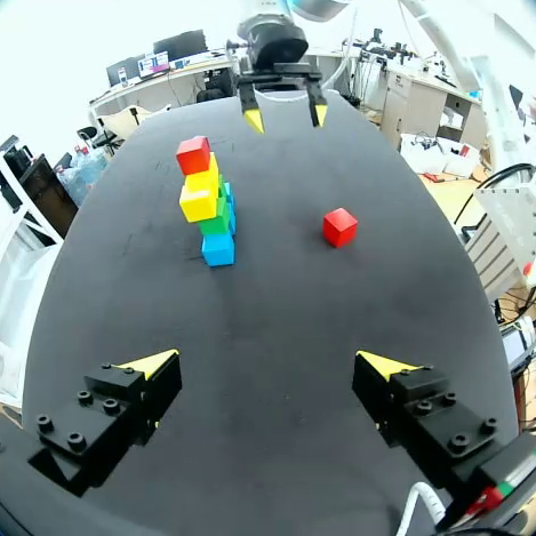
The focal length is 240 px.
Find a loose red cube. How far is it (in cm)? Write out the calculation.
Location: (340, 226)
Opposite edges: (321, 228), (357, 228)
Size in pixels = 357 - 321 = 36 px
Actual size ≈ 4.3 cm
Distance = focal length × actual size / size in pixels = 240 × 4.3 / 36 = 28.7 cm
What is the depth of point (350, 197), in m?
0.34
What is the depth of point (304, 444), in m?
0.17
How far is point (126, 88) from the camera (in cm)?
168.1
